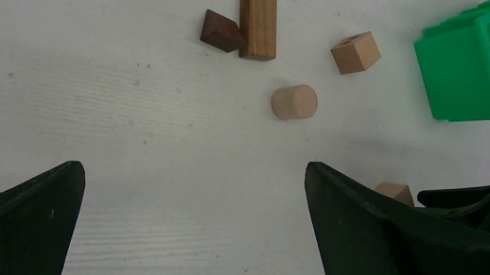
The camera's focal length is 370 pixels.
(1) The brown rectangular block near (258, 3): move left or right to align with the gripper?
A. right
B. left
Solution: B
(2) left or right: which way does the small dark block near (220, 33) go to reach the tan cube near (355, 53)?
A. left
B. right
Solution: B
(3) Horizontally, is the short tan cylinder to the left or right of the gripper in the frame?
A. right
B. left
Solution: A
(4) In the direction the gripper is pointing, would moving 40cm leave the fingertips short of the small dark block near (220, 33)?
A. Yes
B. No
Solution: B
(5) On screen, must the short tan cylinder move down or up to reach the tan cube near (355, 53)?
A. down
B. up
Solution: B
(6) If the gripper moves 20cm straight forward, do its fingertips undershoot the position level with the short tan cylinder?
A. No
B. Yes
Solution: A
